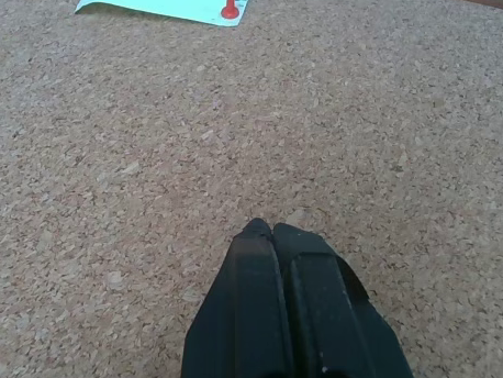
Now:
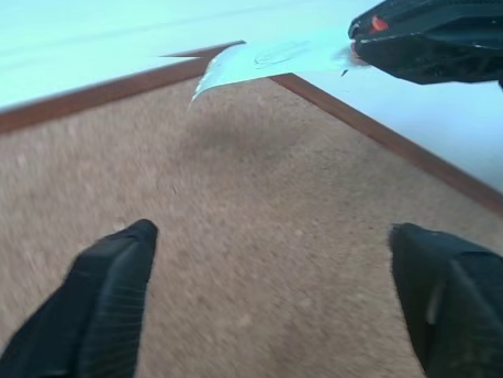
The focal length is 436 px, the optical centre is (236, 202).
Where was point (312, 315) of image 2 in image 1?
[215, 145]
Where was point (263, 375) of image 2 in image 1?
[152, 217]
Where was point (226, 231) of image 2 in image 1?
[111, 85]
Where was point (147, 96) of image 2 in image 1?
out of view
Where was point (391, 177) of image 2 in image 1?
out of view
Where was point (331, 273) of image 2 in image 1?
[239, 98]
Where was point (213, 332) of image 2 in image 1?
[92, 187]
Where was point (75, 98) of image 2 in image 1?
out of view
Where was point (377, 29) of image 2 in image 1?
moved
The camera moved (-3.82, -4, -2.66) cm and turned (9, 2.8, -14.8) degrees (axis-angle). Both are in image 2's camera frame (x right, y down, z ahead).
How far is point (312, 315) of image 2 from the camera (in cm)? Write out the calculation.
In image 1: (215, 145)
Lens distortion: small
Corrected for the turn = (215, 145) rotated by (-9, -2.8, 14.8) degrees = (200, 207)
Disparity in x = 200 − 312 = -112 px
Pixels from centre = 200 − 236 = -36 px
Depth = (focal length × move right − pixels from centre × move ahead) / disparity = (436 × (-3.82) − (-36) × (-2.66)) / (-112) = (-1665.52 − 95.76) / (-112) = -1761.28 / (-112) = 15.7 cm
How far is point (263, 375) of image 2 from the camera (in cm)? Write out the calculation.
In image 1: (152, 217)
Lens distortion: small
Corrected for the turn = (152, 217) rotated by (-9, -2.8, 14.8) degrees = (119, 261)
Disparity in x = 119 − 263 = -144 px
Pixels from centre = 119 − 236 = -117 px
Depth = (focal length × move right − pixels from centre × move ahead) / disparity = (436 × (-3.82) − (-117) × (-2.66)) / (-144) = (-1665.52 − 311.22) / (-144) = -1976.74 / (-144) = 13.7 cm
